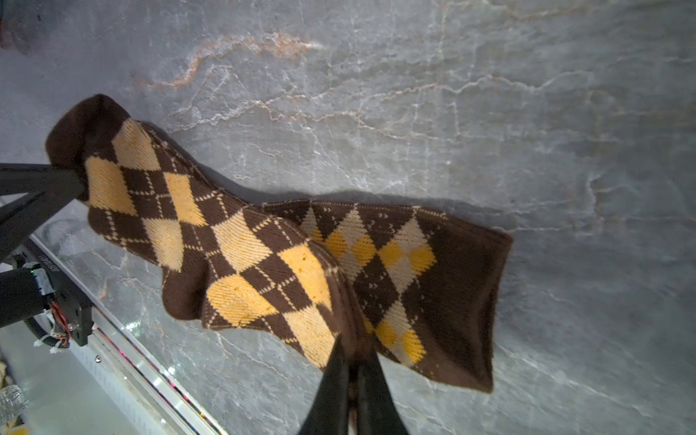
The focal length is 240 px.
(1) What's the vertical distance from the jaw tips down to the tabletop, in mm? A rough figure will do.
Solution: approx. 40 millimetres
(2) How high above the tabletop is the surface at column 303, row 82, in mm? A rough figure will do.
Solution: approx. 0 millimetres
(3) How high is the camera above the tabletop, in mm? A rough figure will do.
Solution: approx. 116 millimetres
